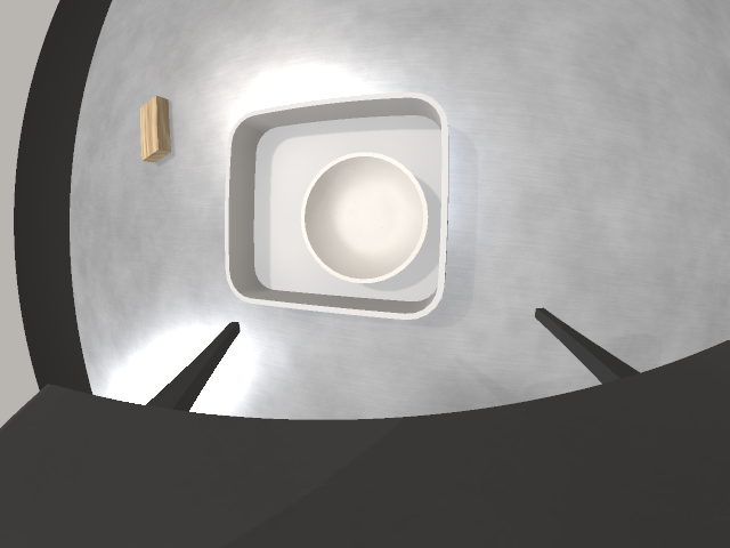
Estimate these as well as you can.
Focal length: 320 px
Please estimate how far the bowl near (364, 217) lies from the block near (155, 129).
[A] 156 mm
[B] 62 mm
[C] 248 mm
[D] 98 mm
[C] 248 mm
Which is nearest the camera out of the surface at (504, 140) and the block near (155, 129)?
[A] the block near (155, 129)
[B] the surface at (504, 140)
[B] the surface at (504, 140)
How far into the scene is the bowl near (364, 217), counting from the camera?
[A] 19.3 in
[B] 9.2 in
[B] 9.2 in
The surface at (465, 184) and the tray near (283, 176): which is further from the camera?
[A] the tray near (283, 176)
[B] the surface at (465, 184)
[A] the tray near (283, 176)
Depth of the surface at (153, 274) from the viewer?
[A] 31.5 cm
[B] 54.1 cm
[A] 31.5 cm
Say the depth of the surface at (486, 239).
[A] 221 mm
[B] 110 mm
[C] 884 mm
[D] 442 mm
[A] 221 mm
